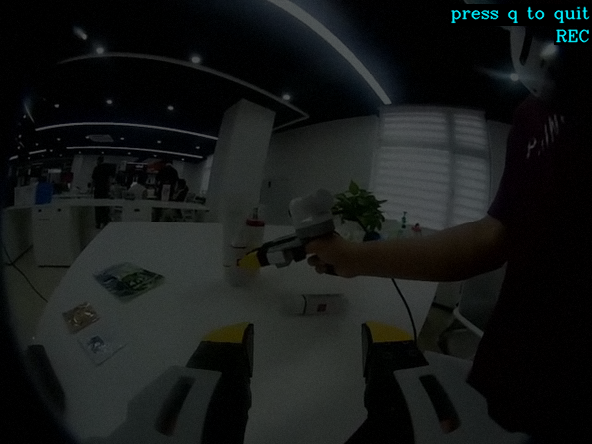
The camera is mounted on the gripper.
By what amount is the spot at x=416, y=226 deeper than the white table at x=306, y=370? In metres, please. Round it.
0.86
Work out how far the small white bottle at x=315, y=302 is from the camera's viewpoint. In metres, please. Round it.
0.30
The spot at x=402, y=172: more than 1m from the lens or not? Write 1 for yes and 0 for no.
1
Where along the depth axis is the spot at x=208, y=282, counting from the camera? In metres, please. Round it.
0.34
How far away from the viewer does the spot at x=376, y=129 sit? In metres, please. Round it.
2.39
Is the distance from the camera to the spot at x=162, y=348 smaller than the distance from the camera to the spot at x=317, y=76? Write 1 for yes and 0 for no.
1
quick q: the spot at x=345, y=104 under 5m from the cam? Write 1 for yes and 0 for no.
1
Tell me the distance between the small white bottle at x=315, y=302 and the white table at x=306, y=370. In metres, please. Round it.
0.13
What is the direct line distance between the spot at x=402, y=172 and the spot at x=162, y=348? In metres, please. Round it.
2.69
